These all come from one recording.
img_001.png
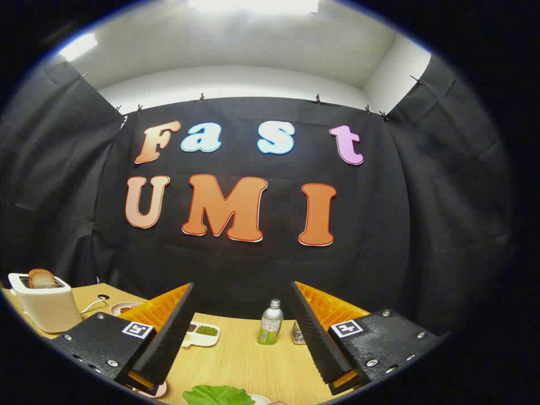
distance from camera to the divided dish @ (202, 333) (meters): 0.381
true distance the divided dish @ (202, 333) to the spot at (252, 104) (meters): 1.270
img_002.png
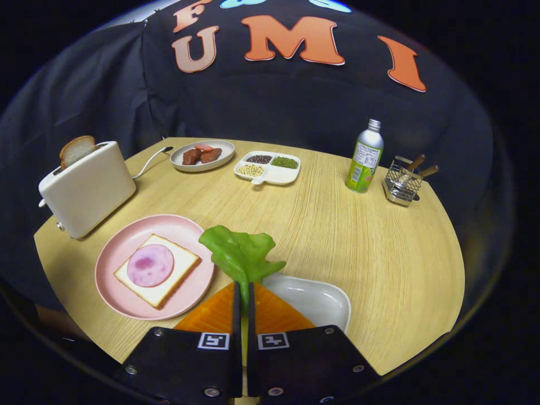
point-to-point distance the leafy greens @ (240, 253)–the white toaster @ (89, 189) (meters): 0.352
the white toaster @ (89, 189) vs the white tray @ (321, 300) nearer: white tray
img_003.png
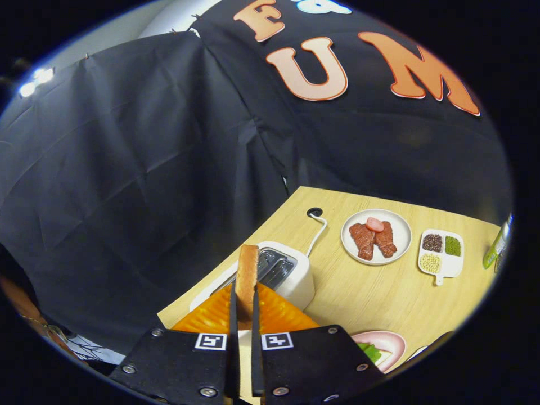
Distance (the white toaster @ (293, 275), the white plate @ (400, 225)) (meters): 0.378
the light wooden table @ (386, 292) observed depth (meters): 0.297
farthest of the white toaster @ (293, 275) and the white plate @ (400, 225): white plate
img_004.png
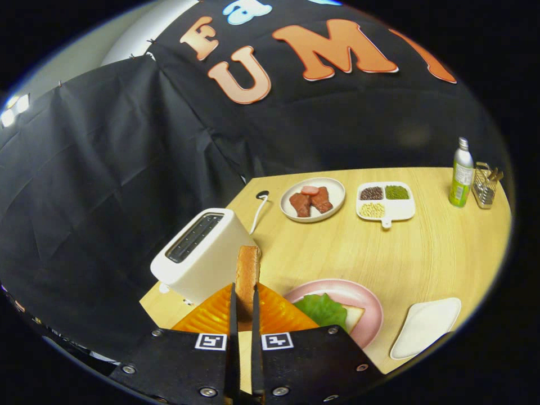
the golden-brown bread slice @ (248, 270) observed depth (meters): 0.139
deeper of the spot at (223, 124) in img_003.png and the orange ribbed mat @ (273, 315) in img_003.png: spot at (223, 124) in img_003.png
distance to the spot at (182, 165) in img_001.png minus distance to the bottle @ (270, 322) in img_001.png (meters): 0.471
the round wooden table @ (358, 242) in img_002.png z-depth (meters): 0.279
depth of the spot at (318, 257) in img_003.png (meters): 0.456
